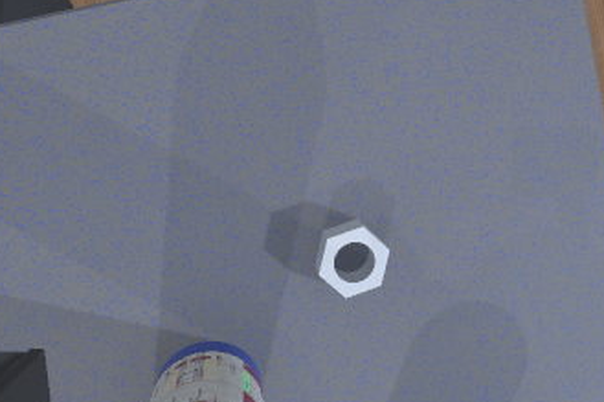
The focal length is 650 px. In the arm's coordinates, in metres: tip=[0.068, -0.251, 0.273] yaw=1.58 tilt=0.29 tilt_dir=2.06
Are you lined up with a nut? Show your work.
Nut: pixel (360, 276)
Where the gripper would land: (279, 148)
Offset right in the picture ≈ 0.048 m
Offset up in the picture ≈ -0.076 m
Picture right, in the arm's axes = (cos(yaw), sin(yaw)) = (cos(1.58), sin(1.58)) = (-0.009, 1.000)
Picture up, in the arm's axes = (-sin(yaw), cos(yaw)) = (-1.000, -0.009)
Move = offset right * picture right + offset up * picture up = 0.048 * (-0.009, 1.000) + (-0.076) * (-1.000, -0.009) = (0.076, 0.049) m
Goal = tip + move = (0.068, -0.251) + (0.076, 0.049) = (0.144, -0.202) m
Distance to move = sqrt(0.076^2 + 0.049^2) = 0.090 m
Lined up (within 0.02 m)? 0.090 >= 0.02, so no
